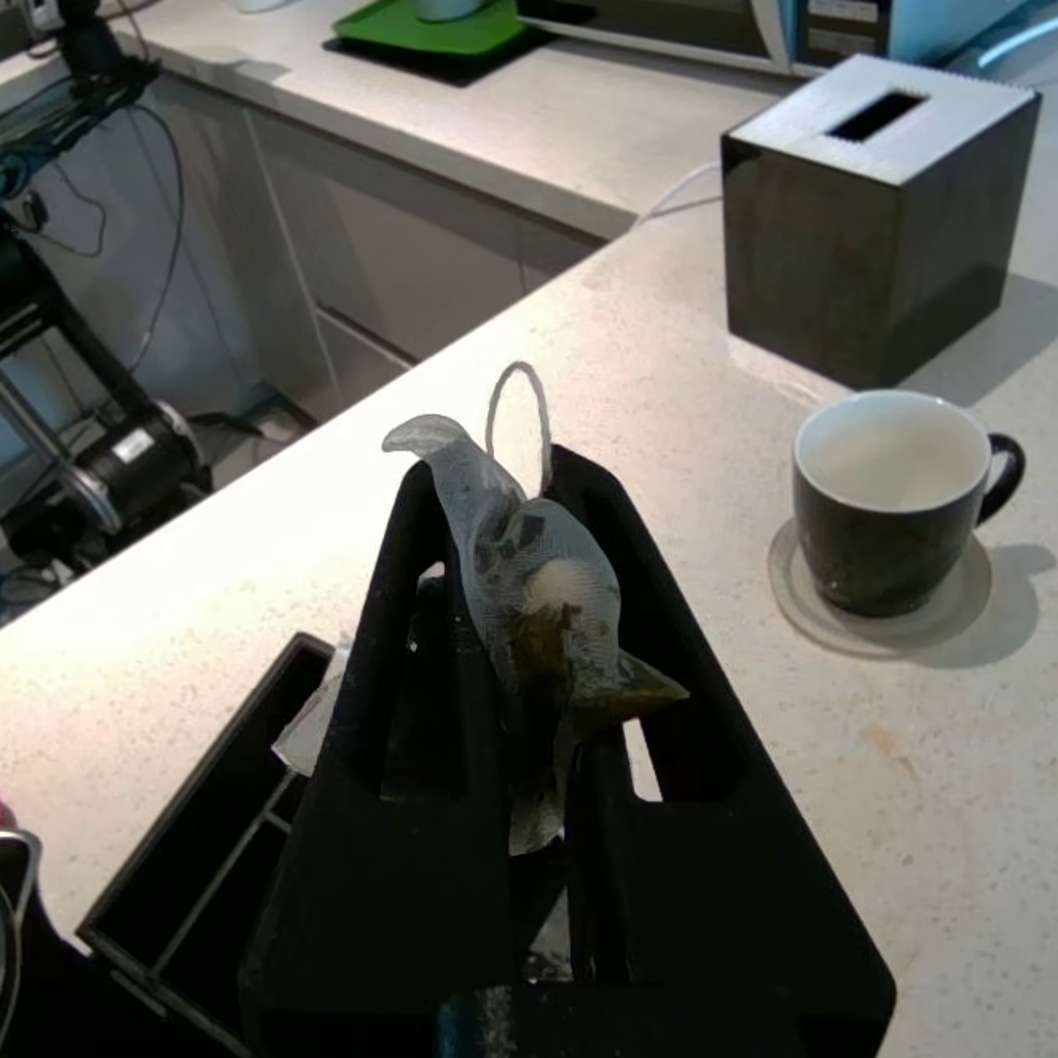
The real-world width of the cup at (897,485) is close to 9.8 centimetres.
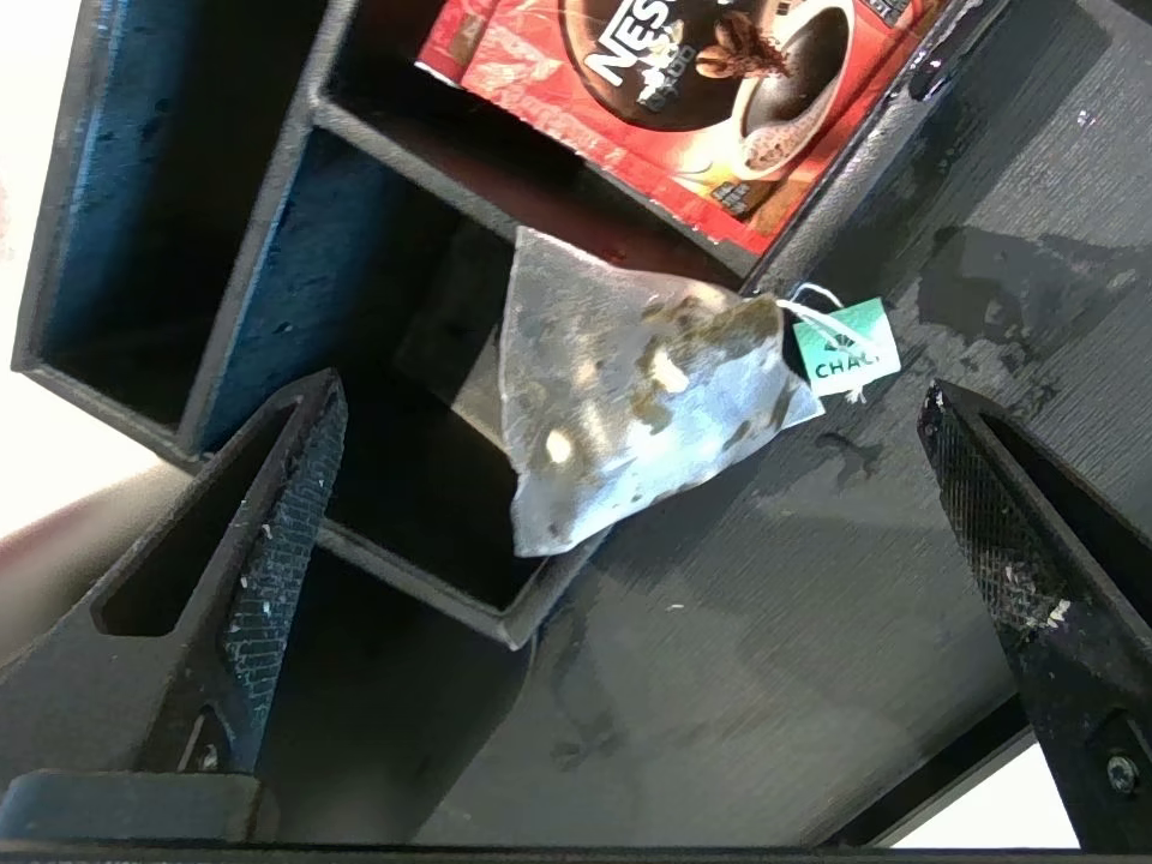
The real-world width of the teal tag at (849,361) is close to 2.0 centimetres.
